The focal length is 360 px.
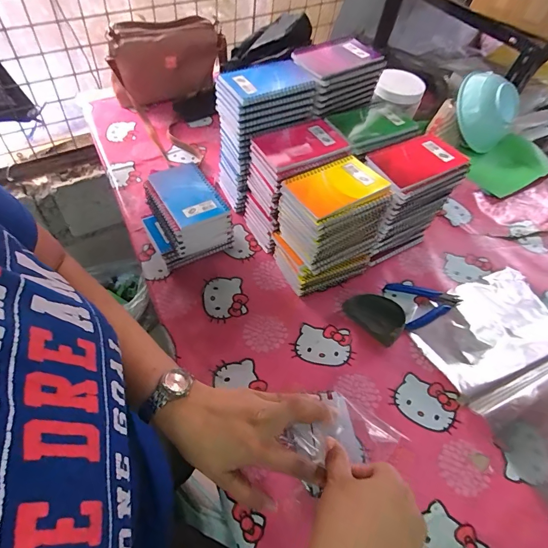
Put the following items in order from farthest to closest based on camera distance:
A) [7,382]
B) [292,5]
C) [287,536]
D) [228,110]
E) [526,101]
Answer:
1. [526,101]
2. [292,5]
3. [228,110]
4. [287,536]
5. [7,382]

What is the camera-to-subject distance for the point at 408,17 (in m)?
1.448

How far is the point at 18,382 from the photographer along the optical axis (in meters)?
0.193

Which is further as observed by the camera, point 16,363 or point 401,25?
point 401,25

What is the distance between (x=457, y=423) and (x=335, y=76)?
54.5 cm

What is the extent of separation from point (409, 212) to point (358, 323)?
191 mm

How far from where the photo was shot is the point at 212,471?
1.008ft

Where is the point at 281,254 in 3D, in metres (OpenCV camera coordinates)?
(0.008, -0.031, 0.616)

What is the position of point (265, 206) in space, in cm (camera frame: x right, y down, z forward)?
(-1.9, -11.0, 61.2)

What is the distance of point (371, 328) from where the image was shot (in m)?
0.570

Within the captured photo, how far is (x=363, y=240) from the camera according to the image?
58.7 cm

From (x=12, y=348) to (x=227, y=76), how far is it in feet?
1.677

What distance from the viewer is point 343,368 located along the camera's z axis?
0.542m

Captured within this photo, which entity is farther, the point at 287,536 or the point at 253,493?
the point at 287,536

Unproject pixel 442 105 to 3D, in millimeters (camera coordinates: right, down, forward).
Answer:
(367, -371, 871)

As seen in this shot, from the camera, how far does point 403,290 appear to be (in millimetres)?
642

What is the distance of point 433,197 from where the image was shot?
1.966 ft

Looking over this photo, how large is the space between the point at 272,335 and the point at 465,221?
1.539 feet

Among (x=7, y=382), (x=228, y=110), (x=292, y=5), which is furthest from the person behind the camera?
(x=292, y=5)

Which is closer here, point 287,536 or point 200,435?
point 200,435

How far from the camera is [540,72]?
48.85 inches

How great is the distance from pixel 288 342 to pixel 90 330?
0.343 meters

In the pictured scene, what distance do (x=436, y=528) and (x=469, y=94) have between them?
2.685ft
